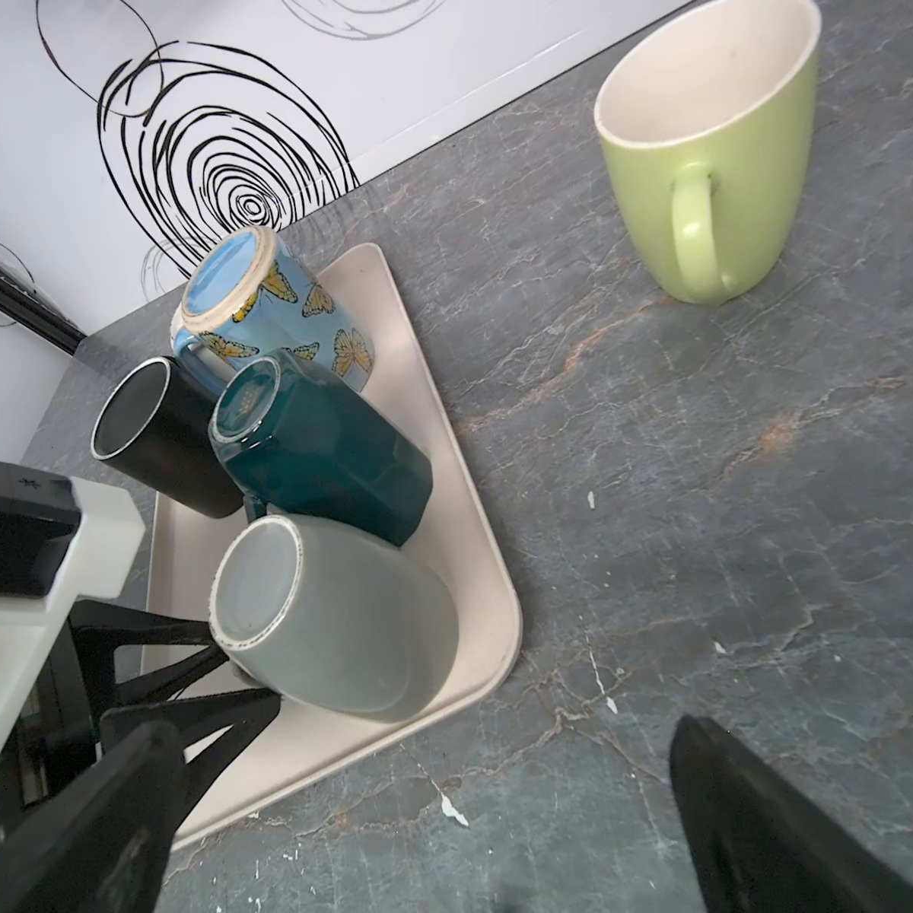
Compared with the jaws, is the mug located at (335, 615) on the left or the right?
=> left
Measured only along the gripper's pointing direction, how far away from the fingertips is the mug located at (335, 615) in centimeters?
=> approx. 9.2 cm
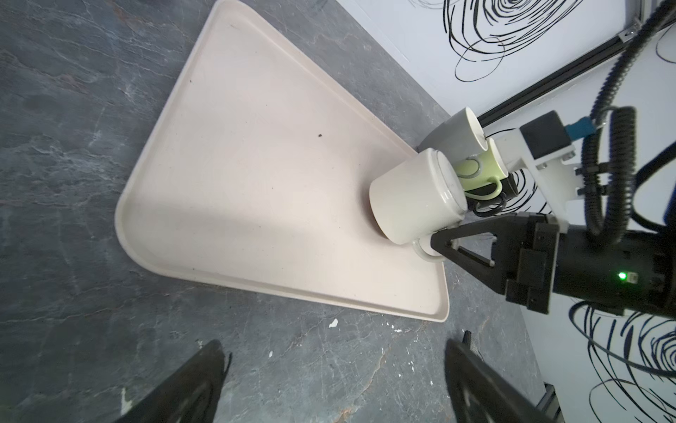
Compared with the jaws, is the mug located at (412, 198) on the left or the right?
=> right
Measured only along the gripper's pointing direction, how far away from the fingertips is the mug located at (412, 198) in centimeters?
=> approx. 16.5 cm
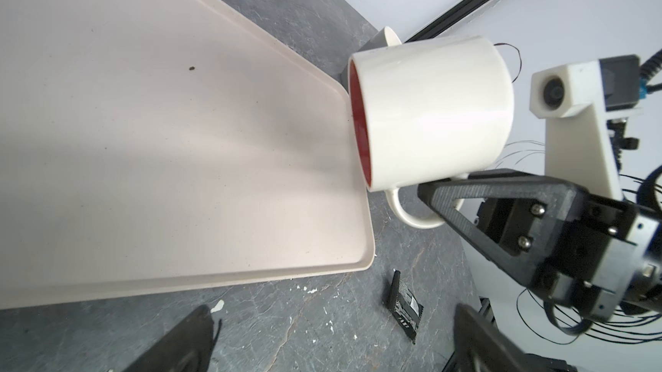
Compared with the jaws, is the tray located at (128, 135) on the left or the right?
=> left
Measured only along the gripper's pointing direction, how far away from the fingertips is the white mug located at (431, 114) in centimeters?
=> approx. 7.2 cm
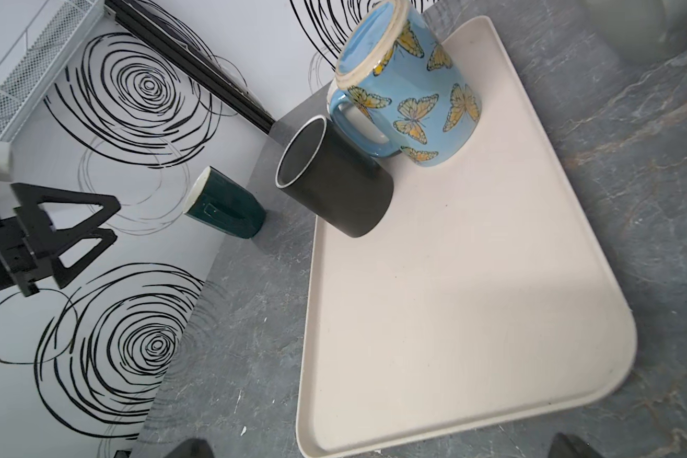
Compared with the jaws, is the blue butterfly mug located at (410, 93) on the left or the right?
=> right
Measured only along the gripper's pointing direction, how far away from the fingertips is the blue butterfly mug located at (410, 93) in centimeters?
=> approx. 24.8 cm
